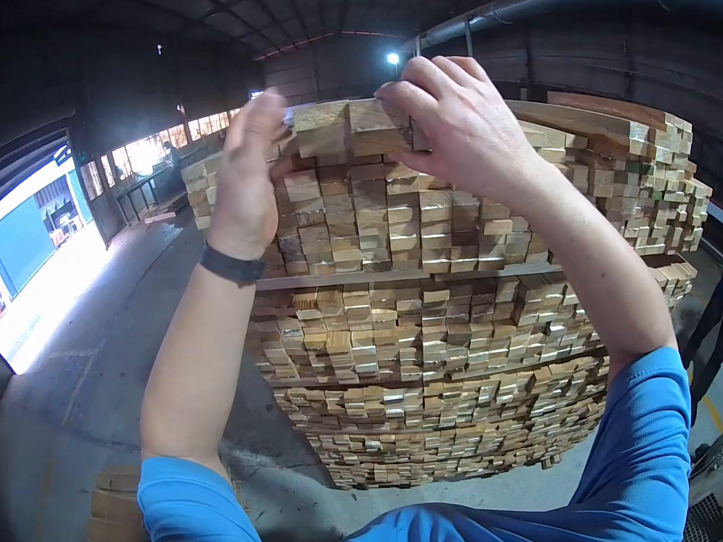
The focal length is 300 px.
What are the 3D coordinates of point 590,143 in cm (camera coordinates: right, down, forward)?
(38.2, -22.2, 35.8)

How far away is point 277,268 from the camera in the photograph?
561 mm

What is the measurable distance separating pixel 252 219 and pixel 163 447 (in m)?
0.235

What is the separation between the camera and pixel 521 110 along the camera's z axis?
0.584 meters

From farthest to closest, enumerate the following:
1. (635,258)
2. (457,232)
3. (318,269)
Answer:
(318,269) > (457,232) > (635,258)

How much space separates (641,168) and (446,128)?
543mm

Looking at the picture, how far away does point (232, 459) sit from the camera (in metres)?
1.504

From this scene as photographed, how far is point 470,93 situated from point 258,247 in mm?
212

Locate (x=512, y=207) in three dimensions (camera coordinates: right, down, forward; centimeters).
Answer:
(12.5, -5.4, 22.2)

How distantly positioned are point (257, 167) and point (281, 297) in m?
0.432

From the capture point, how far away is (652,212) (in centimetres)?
42.3

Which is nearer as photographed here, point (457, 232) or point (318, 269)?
point (457, 232)

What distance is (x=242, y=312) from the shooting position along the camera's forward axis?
256mm

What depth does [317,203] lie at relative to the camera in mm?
474

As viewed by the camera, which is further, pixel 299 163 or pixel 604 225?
pixel 299 163

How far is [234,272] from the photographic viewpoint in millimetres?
227

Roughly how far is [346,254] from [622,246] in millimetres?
420

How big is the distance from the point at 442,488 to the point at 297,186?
1604mm

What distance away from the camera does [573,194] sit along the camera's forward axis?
0.201 m

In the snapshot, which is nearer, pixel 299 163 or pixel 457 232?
pixel 299 163

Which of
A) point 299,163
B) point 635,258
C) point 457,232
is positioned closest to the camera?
point 635,258

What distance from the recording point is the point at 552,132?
1.216ft

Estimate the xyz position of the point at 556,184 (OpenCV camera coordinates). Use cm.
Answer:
(15.9, -7.3, 20.0)
